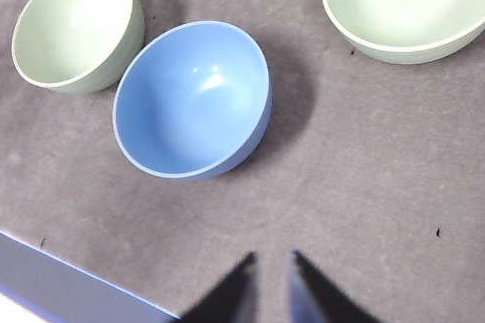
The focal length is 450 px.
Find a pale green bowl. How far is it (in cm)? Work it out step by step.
Pixel: (78, 37)
Edge pixels: (15, 26), (143, 26)
Span in the image = 143 - 15 = 128 px
Actual span ≈ 13.1 cm
Depth = focal length · actual span / span in the image = 450 · 13.1 / 128 = 46.1 cm
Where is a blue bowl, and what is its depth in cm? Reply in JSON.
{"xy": [192, 102], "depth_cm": 41.6}
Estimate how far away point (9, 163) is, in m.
0.470
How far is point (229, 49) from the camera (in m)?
0.386
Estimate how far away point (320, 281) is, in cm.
10.9
